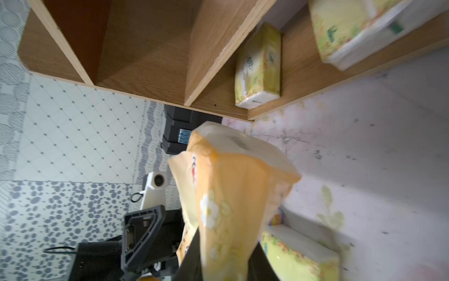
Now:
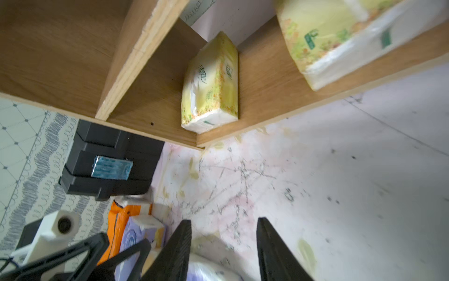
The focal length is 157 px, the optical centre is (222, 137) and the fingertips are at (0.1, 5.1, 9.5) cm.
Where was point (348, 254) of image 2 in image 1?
[356, 194]
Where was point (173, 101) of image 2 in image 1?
[228, 85]
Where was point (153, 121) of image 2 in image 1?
[216, 103]
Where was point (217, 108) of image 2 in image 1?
[261, 91]
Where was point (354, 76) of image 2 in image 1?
[374, 57]
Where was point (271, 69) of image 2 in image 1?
[309, 50]
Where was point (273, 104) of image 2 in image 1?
[309, 82]
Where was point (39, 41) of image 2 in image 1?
[153, 62]
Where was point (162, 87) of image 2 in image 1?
[220, 76]
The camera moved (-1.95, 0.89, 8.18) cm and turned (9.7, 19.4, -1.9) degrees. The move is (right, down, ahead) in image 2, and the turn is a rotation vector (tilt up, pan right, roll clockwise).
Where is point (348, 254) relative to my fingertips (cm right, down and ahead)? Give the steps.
Same point in image 1: (356, 194)
Lens distortion: small
Without the rotation = (356, 194) rotated by (-9.7, -19.4, 1.9) degrees = (286, 215)
Parallax in x = 286 − 348 = -62 px
Pixels from centre = 286 − 222 = 64 px
Depth = (focal length × move right − pixels from centre × move ahead) ÷ parallax = (157 × (-1.95) − 64 × 8.18) ÷ (-62) = (-306.15 − 523.52) ÷ (-62) = -829.67 ÷ (-62) = 13.4 cm
Right of the camera ≈ 10.8 cm
Down from the camera ≈ 9.3 cm
Offset = (right, down, depth) − fingertips = (10.8, 9.3, 13.4) − (0.1, 5.1, 9.5) = (10.7, 4.2, 3.9) cm
Would the fingertips close on that exact spot? no
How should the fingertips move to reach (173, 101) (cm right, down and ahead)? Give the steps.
Same point in image 1: (228, 85)
Lens distortion: small, but non-square pixels can throw off triangulation
Depth ≈ 28.0 cm
Right of the camera ≈ -8.8 cm
Down from the camera ≈ -6.0 cm
Offset = (right, down, depth) − fingertips = (-8.8, -6.0, 28.0) − (0.1, 5.1, 9.5) = (-8.9, -11.1, 18.5) cm
Would the fingertips close on that exact spot? no
